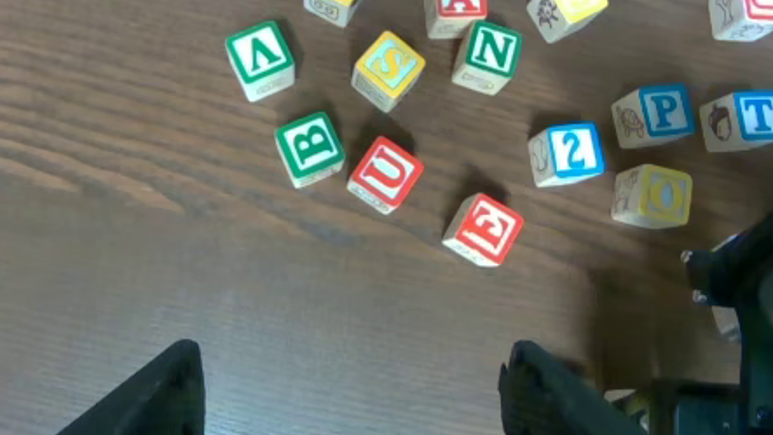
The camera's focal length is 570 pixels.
Operator: Which direction, right or left, is a sideways-moving arm going if it passes over the red-lettered cube seen at (485, 226) before the yellow-faced cube seen at (651, 187)?
Robot: right
Operator: If this photo were mirrored horizontally, would the yellow-faced cube seen at (651, 187) appear to the right or left of the red-edged block seen at (388, 172)?
Robot: left
Operator: In a top-to-bottom list of what's in the photo, would the yellow-topped cube seen at (391, 65) be placed ahead of the yellow-faced cube seen at (651, 187)?
Robot: yes
